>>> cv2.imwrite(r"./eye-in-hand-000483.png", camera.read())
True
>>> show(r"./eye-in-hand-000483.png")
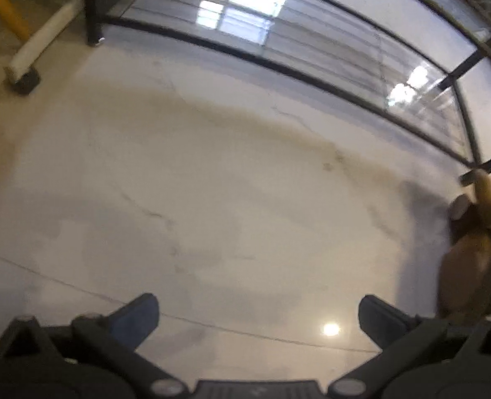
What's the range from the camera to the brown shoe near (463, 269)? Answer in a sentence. The photo places the brown shoe near (463, 269) at a depth of 15.0 in.
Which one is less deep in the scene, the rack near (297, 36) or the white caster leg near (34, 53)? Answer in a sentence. Depth-wise, of the rack near (297, 36) and the white caster leg near (34, 53), the nearer is the white caster leg.
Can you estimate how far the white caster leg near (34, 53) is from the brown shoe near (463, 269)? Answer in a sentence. The segment joining the brown shoe near (463, 269) and the white caster leg near (34, 53) has a length of 28.3 in.
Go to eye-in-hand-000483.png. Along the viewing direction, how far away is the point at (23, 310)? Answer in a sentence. The range from the camera to the point at (23, 310) is 9.6 in.
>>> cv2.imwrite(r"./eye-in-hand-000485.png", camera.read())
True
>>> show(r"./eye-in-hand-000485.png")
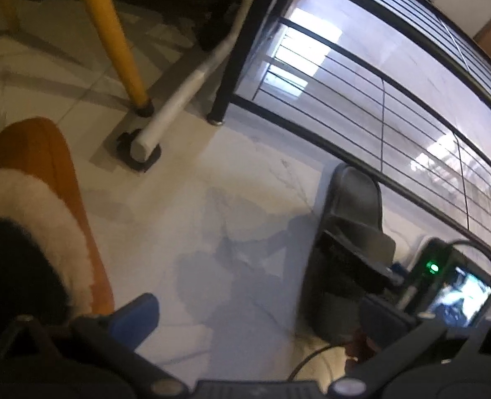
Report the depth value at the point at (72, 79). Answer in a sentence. The distance from the camera to the point at (72, 79) is 15.8 in.
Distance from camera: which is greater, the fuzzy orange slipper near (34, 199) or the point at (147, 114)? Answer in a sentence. Comparing the point at (147, 114) and the fuzzy orange slipper near (34, 199), the more distant object is the point at (147, 114).
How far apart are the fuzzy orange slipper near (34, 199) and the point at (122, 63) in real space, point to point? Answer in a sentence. Measured in 3D, the distance from the fuzzy orange slipper near (34, 199) to the point at (122, 63) is 7.8 in.
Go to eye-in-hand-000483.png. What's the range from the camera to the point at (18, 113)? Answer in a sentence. In camera coordinates, the point at (18, 113) has a depth of 12.1 in.
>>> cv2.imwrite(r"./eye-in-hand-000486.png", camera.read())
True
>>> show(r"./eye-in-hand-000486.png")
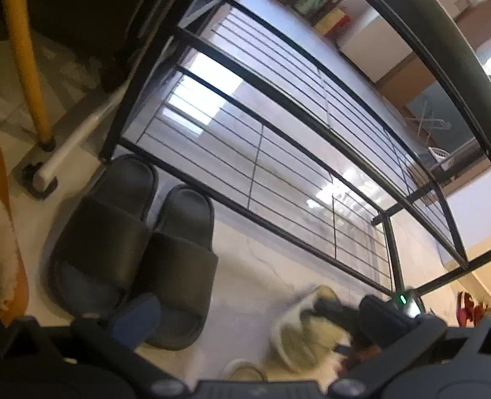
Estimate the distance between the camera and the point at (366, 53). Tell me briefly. The depth of the point at (366, 53) is 94.3 in.
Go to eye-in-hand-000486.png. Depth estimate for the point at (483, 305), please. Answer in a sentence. The z-distance from the camera to the point at (483, 305) is 54.2 in.
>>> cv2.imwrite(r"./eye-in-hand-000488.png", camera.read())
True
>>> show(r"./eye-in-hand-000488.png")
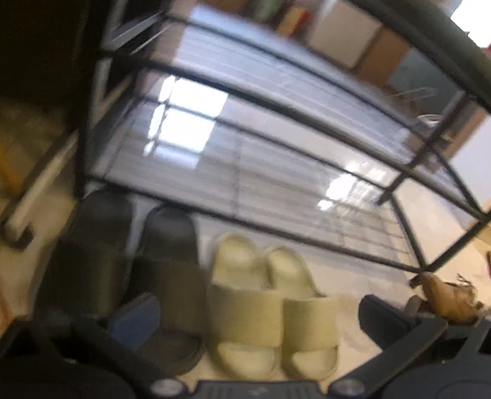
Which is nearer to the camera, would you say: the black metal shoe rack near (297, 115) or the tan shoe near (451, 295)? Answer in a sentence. The black metal shoe rack near (297, 115) and the tan shoe near (451, 295) differ in depth, and the closer of them is the black metal shoe rack.
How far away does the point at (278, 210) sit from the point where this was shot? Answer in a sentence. By my estimate, the point at (278, 210) is 26.3 in from the camera.
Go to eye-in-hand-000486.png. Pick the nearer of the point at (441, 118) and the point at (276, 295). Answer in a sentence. Of the two, the point at (441, 118) and the point at (276, 295), the one nearest the camera is the point at (276, 295).
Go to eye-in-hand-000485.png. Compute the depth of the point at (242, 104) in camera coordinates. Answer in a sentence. The distance from the camera to the point at (242, 104) is 16.0 in.
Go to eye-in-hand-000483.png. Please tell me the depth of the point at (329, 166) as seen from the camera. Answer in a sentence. The range from the camera to the point at (329, 166) is 17.1 in.
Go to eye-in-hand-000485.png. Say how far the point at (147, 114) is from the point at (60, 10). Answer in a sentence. The point at (147, 114) and the point at (60, 10) sit about 14.7 in from each other.
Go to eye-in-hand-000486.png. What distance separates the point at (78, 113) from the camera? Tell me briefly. The point at (78, 113) is at a depth of 19.6 in.
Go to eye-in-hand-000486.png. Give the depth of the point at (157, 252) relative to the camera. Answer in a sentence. In camera coordinates, the point at (157, 252) has a depth of 15.2 in.
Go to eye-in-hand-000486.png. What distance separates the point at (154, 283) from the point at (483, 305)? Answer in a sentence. As the crow flies, the point at (154, 283) to the point at (483, 305) is 75.8 in.
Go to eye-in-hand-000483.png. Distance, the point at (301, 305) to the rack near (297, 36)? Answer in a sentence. The distance separating the point at (301, 305) and the rack near (297, 36) is roughly 18.3 in.
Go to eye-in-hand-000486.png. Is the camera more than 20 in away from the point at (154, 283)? No.
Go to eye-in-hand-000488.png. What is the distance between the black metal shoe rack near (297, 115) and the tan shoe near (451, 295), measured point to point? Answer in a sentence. The straight-line distance between the black metal shoe rack near (297, 115) and the tan shoe near (451, 295) is 18.3 in.
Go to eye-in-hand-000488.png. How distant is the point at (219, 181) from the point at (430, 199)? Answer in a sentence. A string stretched from the point at (430, 199) to the point at (219, 181) would measure 40.0 in.
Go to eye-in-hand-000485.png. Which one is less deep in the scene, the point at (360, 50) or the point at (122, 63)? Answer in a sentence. Of the point at (360, 50) and the point at (122, 63), the shallower in depth is the point at (122, 63).
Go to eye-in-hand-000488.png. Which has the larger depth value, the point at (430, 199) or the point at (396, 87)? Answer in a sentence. Out of the point at (430, 199) and the point at (396, 87), the one further from the camera is the point at (396, 87).
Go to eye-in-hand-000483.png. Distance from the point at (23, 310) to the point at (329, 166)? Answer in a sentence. Between the point at (329, 166) and the point at (23, 310), the distance is 16.9 in.
